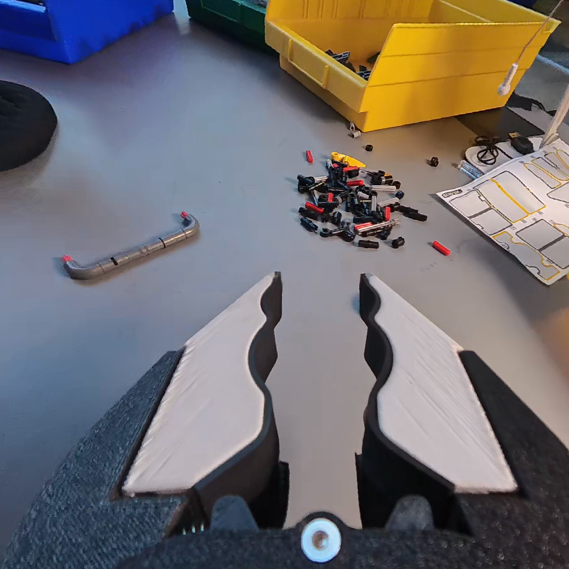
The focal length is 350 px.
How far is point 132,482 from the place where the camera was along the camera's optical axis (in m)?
0.064

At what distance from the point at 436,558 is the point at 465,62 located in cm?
48.5

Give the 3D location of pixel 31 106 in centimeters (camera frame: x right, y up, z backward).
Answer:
(-20.6, 14.5, -33.5)

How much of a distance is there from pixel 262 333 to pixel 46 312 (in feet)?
0.559

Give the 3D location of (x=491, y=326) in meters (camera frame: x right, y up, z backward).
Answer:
(0.144, -0.029, -0.227)

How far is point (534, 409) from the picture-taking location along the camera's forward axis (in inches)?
7.35

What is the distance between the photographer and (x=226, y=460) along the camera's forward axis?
0.066m

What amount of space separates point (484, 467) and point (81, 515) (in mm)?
70

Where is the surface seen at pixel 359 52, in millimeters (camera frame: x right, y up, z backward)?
(116, 342, -546)

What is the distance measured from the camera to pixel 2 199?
27.9 centimetres

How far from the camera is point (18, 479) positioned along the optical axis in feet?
0.515

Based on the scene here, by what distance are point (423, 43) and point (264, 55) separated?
0.262m

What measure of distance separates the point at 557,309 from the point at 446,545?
10.53 inches

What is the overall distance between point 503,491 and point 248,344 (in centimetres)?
6.6

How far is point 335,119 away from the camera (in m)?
0.419

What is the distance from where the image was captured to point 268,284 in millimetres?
126

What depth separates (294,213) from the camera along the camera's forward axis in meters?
0.296

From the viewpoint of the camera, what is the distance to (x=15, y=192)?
286 millimetres
